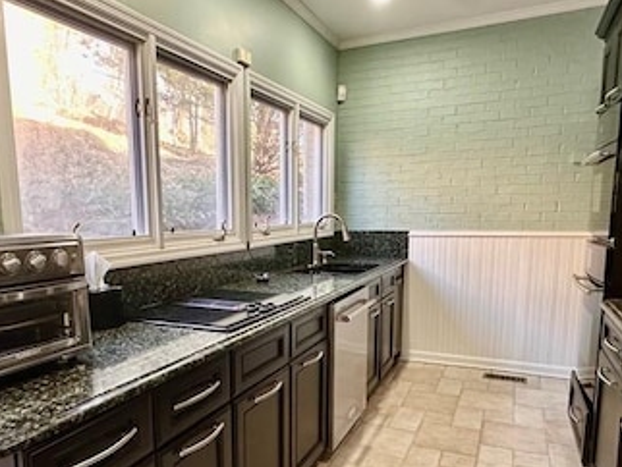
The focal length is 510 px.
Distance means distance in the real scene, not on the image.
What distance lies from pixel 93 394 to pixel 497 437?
266 centimetres

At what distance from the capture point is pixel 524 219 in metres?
4.19

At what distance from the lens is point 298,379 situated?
220 cm

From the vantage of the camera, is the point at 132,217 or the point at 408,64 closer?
the point at 132,217

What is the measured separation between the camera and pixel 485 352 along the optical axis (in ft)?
14.1

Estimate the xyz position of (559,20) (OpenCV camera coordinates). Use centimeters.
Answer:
(178, -152, 406)

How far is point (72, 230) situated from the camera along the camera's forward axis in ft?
6.46

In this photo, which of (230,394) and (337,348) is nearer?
(230,394)

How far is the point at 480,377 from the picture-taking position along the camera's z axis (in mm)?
4112

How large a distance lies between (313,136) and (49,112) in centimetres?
280

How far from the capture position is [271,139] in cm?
383

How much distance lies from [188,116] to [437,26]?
2486mm

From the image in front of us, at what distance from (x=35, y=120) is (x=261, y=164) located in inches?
76.0

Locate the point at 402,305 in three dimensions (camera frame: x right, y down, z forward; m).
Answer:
(0.77, 0.66, 4.41)

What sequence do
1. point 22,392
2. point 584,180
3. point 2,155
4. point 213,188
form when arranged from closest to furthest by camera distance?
1. point 22,392
2. point 2,155
3. point 213,188
4. point 584,180

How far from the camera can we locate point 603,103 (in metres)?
3.00

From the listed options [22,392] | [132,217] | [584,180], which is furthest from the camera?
[584,180]

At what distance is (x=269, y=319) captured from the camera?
1.96 metres

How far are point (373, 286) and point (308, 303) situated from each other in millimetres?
1174

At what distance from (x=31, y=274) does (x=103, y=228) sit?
3.04 feet

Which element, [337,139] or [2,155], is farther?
[337,139]

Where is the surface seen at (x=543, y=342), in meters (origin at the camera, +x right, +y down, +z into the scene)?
(1.84, 0.90, 4.14)

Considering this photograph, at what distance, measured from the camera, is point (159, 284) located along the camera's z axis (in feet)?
7.72
